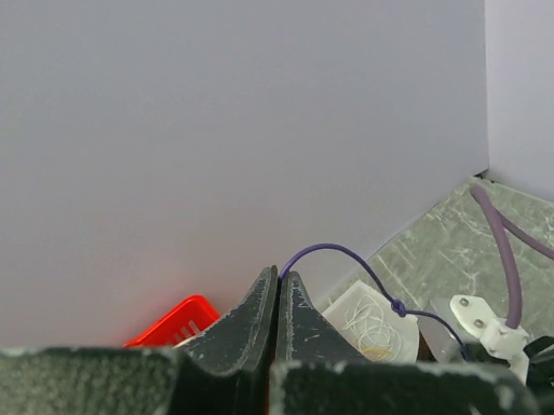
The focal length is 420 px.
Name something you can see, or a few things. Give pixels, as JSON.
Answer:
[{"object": "white tray", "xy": [411, 337]}, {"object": "dark purple cable", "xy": [332, 247]}]

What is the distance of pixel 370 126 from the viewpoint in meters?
0.769

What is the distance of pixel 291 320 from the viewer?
0.094 meters

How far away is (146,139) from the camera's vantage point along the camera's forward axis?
1.843ft

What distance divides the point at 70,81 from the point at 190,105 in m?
0.144

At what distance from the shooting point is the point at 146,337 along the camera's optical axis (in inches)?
25.77

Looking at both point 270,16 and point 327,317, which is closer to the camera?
point 270,16

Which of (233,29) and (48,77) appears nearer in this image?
(48,77)

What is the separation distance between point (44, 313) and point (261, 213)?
0.345 m

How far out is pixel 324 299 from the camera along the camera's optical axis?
898 mm

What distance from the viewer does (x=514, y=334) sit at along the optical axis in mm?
248

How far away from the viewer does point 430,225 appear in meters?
0.946

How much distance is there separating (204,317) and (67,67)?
1.326 ft

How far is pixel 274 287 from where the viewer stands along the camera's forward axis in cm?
12.1

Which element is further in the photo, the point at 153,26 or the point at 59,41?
the point at 153,26

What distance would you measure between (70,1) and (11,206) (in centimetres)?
23.8

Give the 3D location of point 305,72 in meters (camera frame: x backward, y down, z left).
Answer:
(-0.651, -0.205, -0.043)

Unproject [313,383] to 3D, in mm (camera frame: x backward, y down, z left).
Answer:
(-32, 14, -3)
